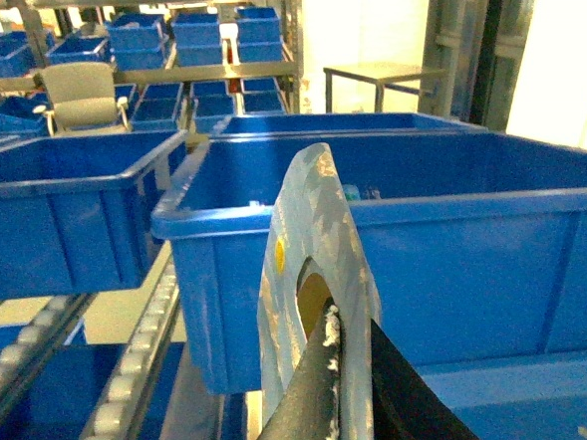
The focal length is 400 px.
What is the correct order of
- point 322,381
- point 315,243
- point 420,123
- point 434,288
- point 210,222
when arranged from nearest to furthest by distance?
point 322,381 < point 315,243 < point 210,222 < point 434,288 < point 420,123

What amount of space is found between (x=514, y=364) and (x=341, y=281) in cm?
33.7

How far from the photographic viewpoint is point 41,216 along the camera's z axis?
0.527 meters

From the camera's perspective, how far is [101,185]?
1.684 ft

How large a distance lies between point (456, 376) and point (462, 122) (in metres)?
0.544

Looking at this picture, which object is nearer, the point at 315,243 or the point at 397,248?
the point at 315,243

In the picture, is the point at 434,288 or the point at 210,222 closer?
the point at 210,222

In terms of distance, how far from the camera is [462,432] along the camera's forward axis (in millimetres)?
60

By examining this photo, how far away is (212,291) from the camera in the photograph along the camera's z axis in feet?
0.994

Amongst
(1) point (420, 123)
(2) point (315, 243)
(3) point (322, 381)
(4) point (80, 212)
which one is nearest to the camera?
(3) point (322, 381)

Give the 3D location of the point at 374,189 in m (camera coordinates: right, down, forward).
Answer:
(0.131, -0.050, 0.653)

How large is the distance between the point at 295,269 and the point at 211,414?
266mm

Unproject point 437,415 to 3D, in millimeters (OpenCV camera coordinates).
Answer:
(23, 31, 63)

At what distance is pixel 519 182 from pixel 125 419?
1.927 ft

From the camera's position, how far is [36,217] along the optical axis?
527mm

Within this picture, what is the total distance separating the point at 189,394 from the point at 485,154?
0.576 metres

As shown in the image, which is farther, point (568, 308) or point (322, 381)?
point (568, 308)

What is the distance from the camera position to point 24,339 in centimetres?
49.3

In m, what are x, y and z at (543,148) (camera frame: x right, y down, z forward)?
(0.341, -0.098, 0.536)

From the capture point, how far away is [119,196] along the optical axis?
0.531 meters

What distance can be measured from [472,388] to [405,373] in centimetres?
32.5

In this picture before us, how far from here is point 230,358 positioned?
0.332 metres

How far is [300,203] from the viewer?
0.399 ft
